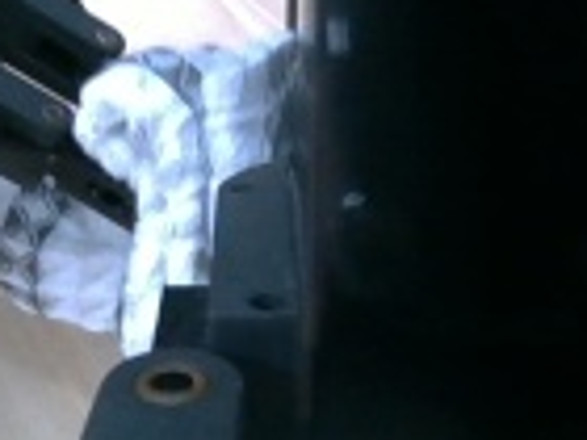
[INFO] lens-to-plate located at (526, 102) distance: 5 cm
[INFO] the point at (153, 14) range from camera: 35 cm
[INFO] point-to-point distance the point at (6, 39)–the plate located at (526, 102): 19 cm
